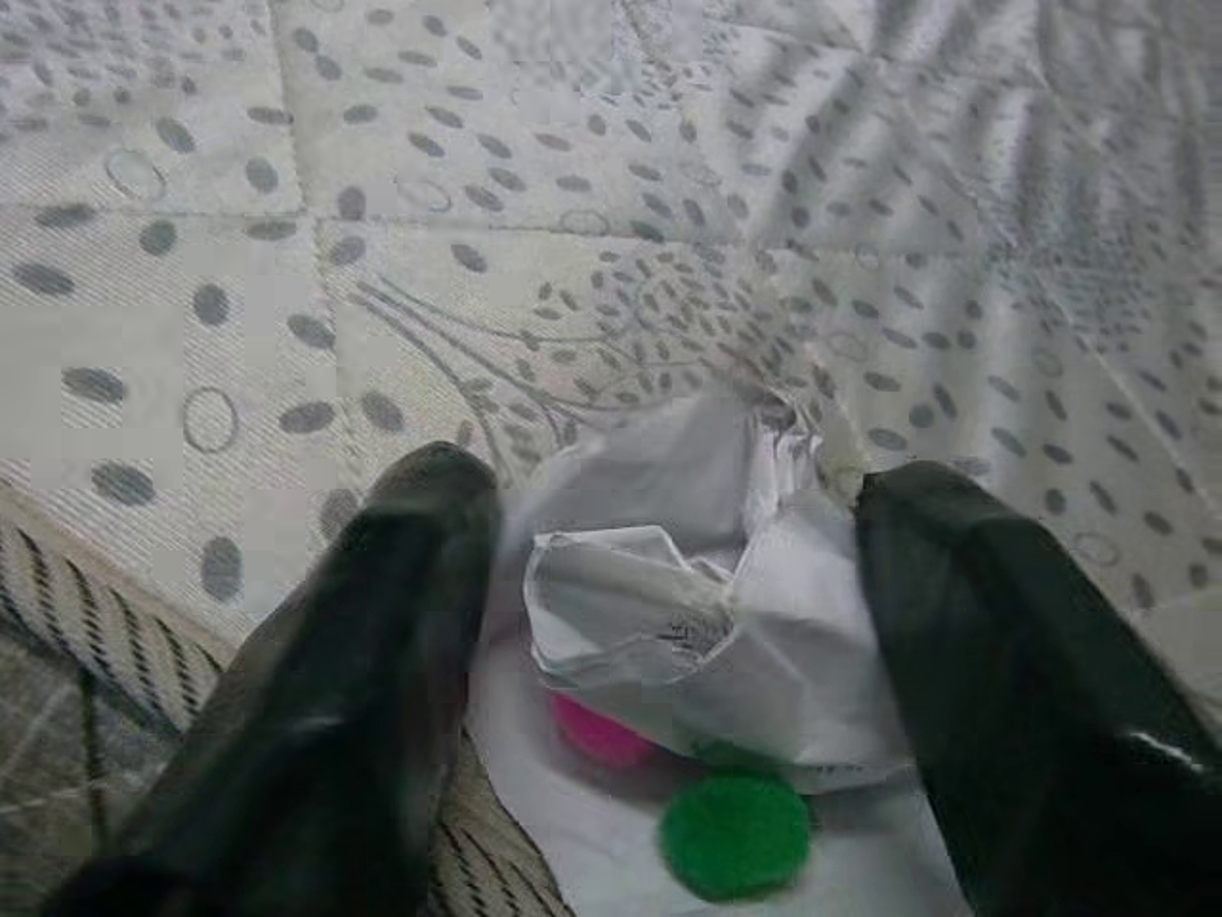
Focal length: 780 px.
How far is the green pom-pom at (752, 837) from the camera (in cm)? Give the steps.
Physical size: about 1.8 cm
Edge pixels: (659, 837), (810, 837)
Size in pixels = 810 - 659 = 151 px
Depth = focal length * physical size / size in pixels = 780 * 1.8 / 151 = 9.3 cm
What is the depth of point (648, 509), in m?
0.104
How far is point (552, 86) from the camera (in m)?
0.191
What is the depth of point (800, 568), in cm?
9.4
